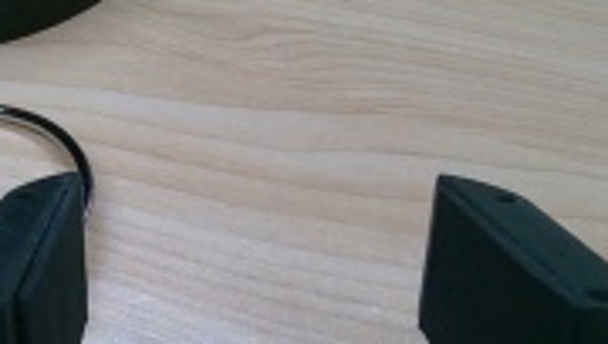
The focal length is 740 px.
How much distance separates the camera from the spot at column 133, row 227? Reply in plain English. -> In this image, the depth of the spot at column 133, row 227 is roughly 17 centimeters.
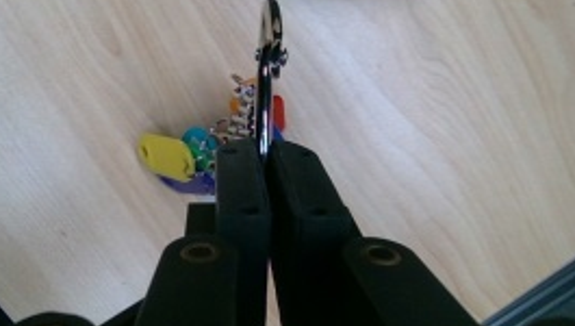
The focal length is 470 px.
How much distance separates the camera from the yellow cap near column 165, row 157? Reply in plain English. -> In this image, the depth of the yellow cap near column 165, row 157 is roughly 24 centimeters.
